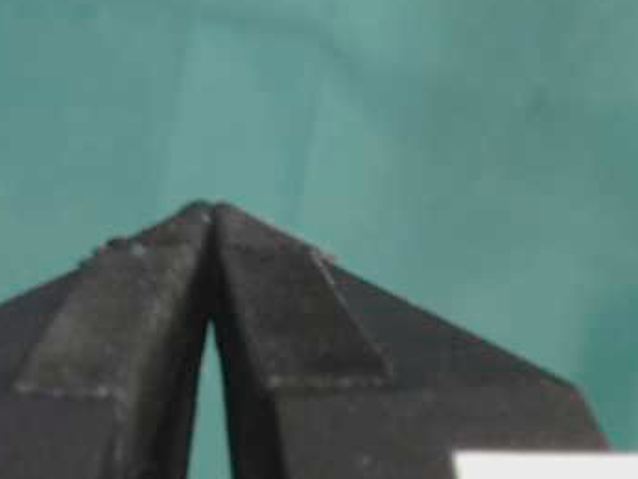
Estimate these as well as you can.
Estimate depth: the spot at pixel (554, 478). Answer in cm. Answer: 8.4 centimeters
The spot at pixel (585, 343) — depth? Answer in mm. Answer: 528 millimeters
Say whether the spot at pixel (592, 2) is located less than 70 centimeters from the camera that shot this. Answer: yes
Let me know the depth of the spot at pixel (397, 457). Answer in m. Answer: 0.090 meters
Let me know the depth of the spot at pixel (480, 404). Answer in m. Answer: 0.093 meters
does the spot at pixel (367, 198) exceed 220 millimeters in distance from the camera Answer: yes
